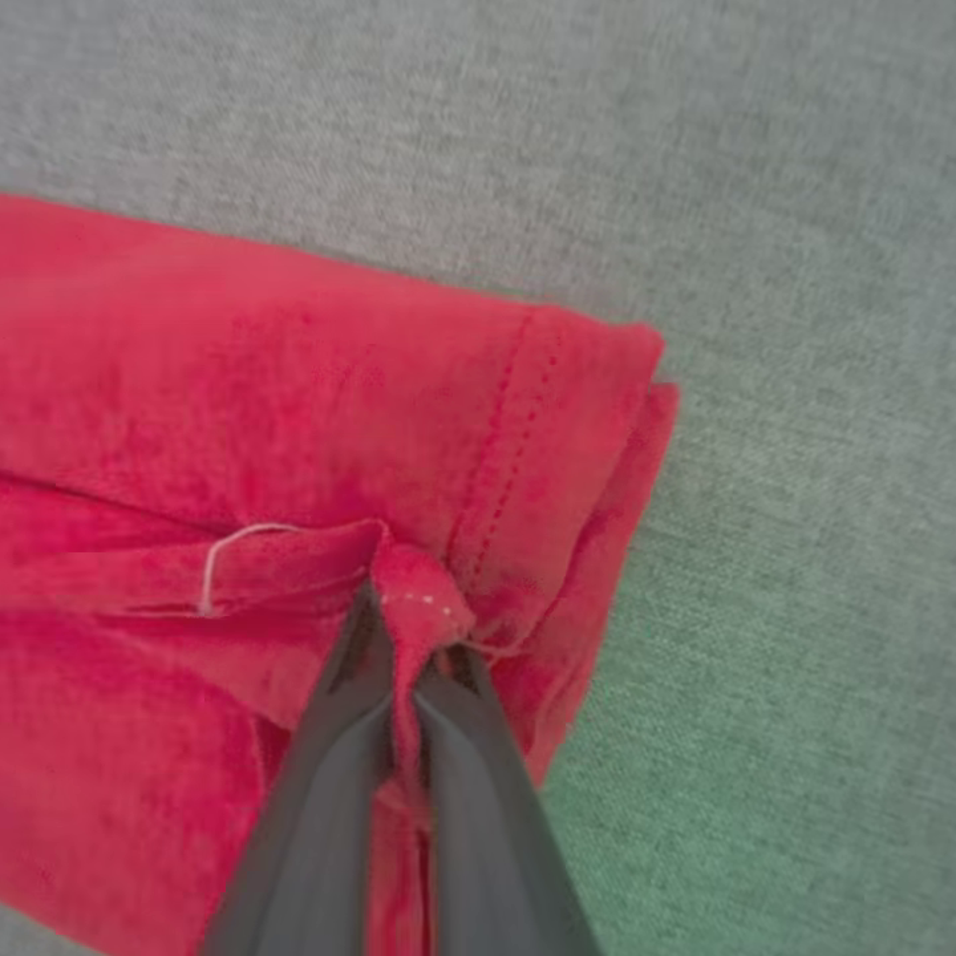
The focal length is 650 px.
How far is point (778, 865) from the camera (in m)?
0.10
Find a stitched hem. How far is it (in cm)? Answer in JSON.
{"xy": [514, 440], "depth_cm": 9.1}
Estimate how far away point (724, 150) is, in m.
0.11
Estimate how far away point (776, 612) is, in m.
0.10
